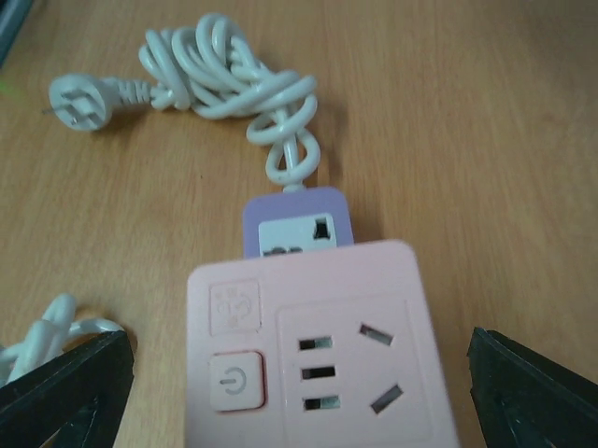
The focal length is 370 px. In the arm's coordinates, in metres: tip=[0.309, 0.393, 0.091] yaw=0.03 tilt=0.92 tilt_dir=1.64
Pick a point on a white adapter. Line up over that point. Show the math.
White adapter: at (312, 352)
Where the gripper would land: (298, 351)
Offset right in the picture ≈ 0.004 m
Offset up in the picture ≈ -0.002 m
Picture right, in the arm's axes = (cos(yaw), sin(yaw)) = (cos(0.03), sin(0.03)) = (1.000, 0.030)
Picture up, in the arm's axes = (-sin(yaw), cos(yaw)) = (-0.030, 1.000)
Move = offset right × picture right + offset up × picture up = 0.004 × (1.000, 0.030) + (-0.002) × (-0.030, 1.000) = (0.004, -0.002) m
Goal = tip + move = (0.309, 0.393) + (0.004, -0.002) = (0.313, 0.391) m
Distance to move = √(0.004² + (-0.002)²) = 0.004 m
Lined up already (within 0.02 m)? 0.004 < 0.02, so yes
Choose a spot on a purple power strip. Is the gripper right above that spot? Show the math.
Purple power strip: at (320, 200)
Where the gripper would land: (298, 351)
Offset right in the picture ≈ 0.007 m
Offset up in the picture ≈ 0.072 m
Picture right, in the arm's axes = (cos(yaw), sin(yaw)) = (cos(0.03), sin(0.03)) = (1.000, 0.030)
Picture up, in the arm's axes = (-sin(yaw), cos(yaw)) = (-0.030, 1.000)
Move = offset right × picture right + offset up × picture up = 0.007 × (1.000, 0.030) + 0.072 × (-0.030, 1.000) = (0.005, 0.072) m
Goal = tip + move = (0.309, 0.393) + (0.005, 0.072) = (0.314, 0.465) m
Distance to move = √(0.005² + 0.072²) = 0.072 m
Lined up (within 0.02 m)? 0.072 ≥ 0.02, so no
